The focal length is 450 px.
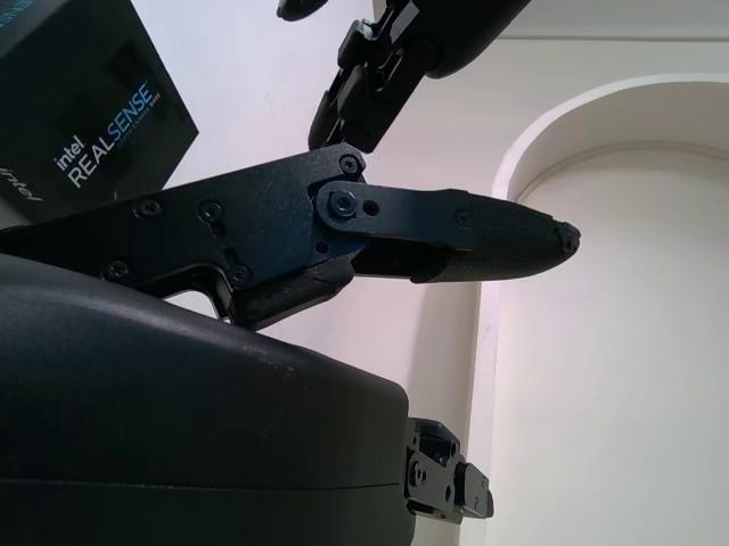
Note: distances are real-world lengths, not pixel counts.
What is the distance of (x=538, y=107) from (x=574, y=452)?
2.869 ft

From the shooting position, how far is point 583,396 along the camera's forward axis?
33.93 inches

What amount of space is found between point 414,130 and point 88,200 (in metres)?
1.103

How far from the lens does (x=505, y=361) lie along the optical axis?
916 millimetres

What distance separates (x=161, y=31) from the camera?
292mm

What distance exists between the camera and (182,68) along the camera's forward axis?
0.318 meters

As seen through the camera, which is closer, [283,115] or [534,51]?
[283,115]

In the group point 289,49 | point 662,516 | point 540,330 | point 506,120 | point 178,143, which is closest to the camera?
point 178,143

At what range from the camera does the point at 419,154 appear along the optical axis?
1.189m

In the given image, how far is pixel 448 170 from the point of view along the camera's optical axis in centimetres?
115.7

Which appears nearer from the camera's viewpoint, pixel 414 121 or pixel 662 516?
pixel 662 516

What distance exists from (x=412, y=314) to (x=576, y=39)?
976mm

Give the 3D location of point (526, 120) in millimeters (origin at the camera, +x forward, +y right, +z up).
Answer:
(1194, 410, 414)

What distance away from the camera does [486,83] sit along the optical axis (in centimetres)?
126.8

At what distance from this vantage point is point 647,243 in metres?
0.985

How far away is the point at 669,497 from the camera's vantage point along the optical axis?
2.533ft

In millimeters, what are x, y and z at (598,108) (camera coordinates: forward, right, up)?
(982, 497, 366)

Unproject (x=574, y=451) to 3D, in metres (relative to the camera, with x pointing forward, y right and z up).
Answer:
(0.823, 0.372, -0.328)

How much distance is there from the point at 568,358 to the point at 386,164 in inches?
25.58

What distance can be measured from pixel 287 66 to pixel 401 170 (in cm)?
71.4

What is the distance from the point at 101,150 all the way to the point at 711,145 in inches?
50.34

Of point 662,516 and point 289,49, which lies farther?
point 662,516

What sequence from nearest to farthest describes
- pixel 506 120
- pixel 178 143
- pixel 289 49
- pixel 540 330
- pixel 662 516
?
pixel 178 143 < pixel 289 49 < pixel 662 516 < pixel 540 330 < pixel 506 120
